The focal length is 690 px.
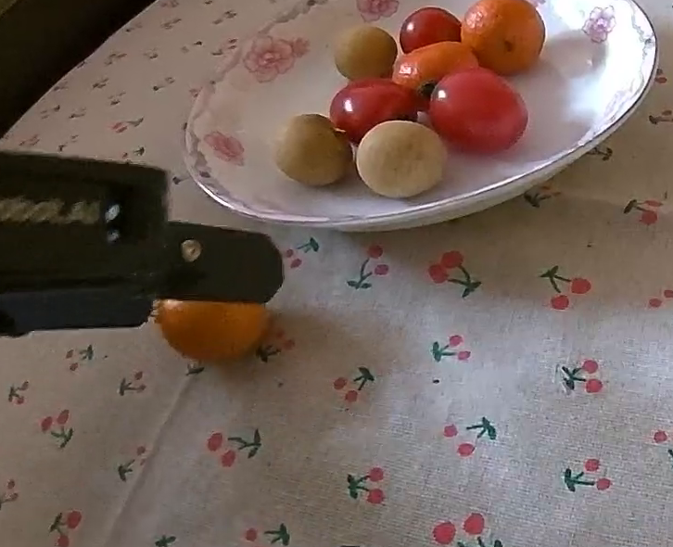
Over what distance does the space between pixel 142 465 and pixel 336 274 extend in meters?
0.093

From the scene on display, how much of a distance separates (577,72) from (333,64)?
0.374ft

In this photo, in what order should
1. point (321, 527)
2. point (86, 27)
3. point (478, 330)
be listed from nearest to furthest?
point (321, 527)
point (478, 330)
point (86, 27)

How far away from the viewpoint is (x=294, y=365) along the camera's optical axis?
22.3 cm

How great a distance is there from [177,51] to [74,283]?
324 mm

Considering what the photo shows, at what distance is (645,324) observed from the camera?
0.189m

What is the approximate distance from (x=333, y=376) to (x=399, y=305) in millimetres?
32

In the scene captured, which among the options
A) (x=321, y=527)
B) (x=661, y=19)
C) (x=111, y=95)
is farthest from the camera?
(x=111, y=95)

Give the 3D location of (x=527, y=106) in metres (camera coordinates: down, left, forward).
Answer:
(-0.068, -0.072, 0.261)

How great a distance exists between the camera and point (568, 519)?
0.161m

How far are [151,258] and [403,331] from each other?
0.339ft

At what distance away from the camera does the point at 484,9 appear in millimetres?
267

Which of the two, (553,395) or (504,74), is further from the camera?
(504,74)

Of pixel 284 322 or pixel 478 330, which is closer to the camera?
pixel 478 330

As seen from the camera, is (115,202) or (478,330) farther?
(478,330)

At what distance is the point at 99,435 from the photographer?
0.233 metres

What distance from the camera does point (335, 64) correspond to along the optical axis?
11.95 inches

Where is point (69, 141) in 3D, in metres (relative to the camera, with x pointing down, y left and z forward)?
(-0.080, 0.157, 0.377)

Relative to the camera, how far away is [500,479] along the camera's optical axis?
0.175 meters

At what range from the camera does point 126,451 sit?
0.736 ft

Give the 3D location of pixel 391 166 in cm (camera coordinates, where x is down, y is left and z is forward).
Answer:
(-3.6, -1.8, 23.1)

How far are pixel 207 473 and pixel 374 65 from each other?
0.608ft

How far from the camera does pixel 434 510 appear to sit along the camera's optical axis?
176 mm
